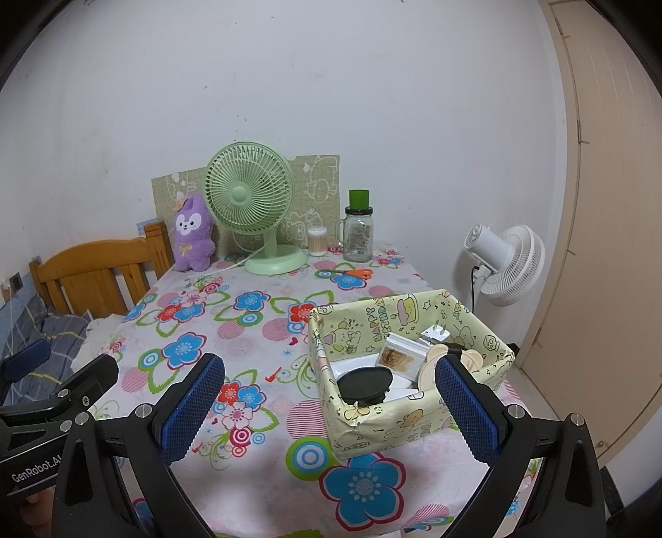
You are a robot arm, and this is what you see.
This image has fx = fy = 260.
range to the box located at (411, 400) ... 179mm
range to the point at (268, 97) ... 563mm
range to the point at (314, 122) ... 616mm
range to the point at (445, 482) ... 179mm
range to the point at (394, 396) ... 255mm
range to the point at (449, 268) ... 876mm
